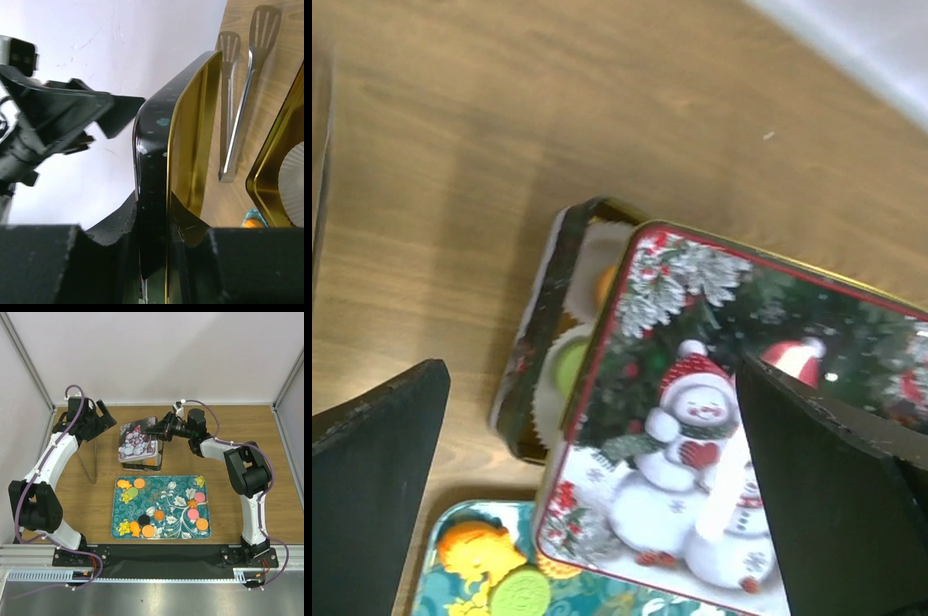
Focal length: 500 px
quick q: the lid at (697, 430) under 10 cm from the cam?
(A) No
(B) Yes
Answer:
A
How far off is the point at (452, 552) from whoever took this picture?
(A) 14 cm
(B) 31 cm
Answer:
B
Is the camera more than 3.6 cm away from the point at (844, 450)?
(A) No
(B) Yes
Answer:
B
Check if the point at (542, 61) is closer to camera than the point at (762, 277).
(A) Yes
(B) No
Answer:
B
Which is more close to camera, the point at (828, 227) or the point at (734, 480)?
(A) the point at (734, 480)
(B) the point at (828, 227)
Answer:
A
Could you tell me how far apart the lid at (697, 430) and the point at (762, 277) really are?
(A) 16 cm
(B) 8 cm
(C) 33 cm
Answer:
B
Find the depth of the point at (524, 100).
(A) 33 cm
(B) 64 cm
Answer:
A
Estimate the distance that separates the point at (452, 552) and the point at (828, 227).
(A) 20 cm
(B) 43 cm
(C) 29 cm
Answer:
B
